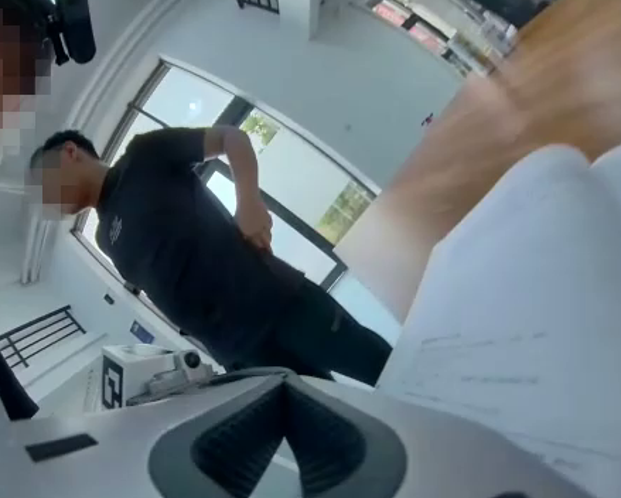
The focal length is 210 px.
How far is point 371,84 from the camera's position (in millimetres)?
2513

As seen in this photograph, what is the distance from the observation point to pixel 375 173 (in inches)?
104.70

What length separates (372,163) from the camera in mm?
2645

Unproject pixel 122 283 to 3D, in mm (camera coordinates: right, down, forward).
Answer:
(-3280, 535, 2871)

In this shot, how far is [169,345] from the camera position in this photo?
273.2 centimetres

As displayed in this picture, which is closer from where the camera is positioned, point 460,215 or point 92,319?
point 460,215

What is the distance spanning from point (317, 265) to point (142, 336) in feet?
10.274

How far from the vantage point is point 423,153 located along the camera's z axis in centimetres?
57.8

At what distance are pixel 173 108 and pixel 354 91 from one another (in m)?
2.724

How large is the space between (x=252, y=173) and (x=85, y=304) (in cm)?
461.7

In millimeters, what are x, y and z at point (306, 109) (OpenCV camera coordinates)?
(-17, -1792, 2547)

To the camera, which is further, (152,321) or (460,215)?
(152,321)

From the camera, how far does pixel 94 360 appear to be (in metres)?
2.227

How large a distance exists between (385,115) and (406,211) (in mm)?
2839

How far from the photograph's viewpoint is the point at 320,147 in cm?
281.3

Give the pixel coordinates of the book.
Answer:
(577, 302)

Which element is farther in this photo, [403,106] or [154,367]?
[403,106]

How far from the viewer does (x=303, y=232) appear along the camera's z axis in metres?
3.008
